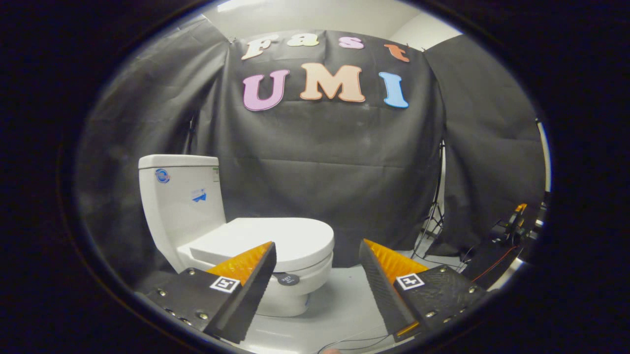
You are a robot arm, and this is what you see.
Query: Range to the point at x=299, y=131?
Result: 31.8 inches
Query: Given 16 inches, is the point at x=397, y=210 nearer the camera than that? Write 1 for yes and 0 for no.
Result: 0
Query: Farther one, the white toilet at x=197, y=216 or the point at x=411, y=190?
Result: the point at x=411, y=190
